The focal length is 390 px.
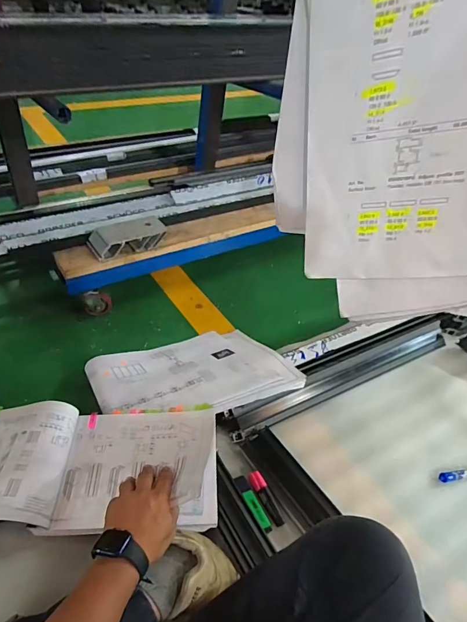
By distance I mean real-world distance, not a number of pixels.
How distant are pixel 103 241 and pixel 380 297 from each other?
0.756m

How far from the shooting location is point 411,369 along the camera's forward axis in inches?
41.91

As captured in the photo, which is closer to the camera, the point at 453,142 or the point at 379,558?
the point at 453,142

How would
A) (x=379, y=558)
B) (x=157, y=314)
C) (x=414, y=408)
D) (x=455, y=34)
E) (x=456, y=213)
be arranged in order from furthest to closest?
1. (x=157, y=314)
2. (x=414, y=408)
3. (x=379, y=558)
4. (x=456, y=213)
5. (x=455, y=34)

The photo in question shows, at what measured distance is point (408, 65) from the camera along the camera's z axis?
287mm

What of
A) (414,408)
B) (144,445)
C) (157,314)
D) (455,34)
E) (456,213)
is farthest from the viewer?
(157,314)

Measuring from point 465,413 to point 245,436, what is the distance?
54.3cm

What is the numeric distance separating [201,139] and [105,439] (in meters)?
1.038

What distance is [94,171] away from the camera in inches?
49.15

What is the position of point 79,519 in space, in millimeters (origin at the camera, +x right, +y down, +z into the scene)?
(-243, 329, 543)

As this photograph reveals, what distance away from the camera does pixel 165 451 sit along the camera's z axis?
0.626 metres

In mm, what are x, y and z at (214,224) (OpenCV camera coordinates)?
(-59, -226, 1119)

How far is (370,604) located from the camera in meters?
0.426

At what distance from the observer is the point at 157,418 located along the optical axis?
2.232ft

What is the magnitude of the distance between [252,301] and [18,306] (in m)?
0.665

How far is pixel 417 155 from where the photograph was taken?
0.983ft

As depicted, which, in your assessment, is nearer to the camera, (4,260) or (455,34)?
(455,34)

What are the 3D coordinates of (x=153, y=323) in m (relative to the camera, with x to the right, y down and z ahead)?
(-0.223, 0.042, 1.048)

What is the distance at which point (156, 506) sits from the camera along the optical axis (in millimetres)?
482

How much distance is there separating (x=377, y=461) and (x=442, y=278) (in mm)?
619

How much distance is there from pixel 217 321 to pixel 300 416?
36.0 cm

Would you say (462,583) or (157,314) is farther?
(157,314)

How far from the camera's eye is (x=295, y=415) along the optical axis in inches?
33.68
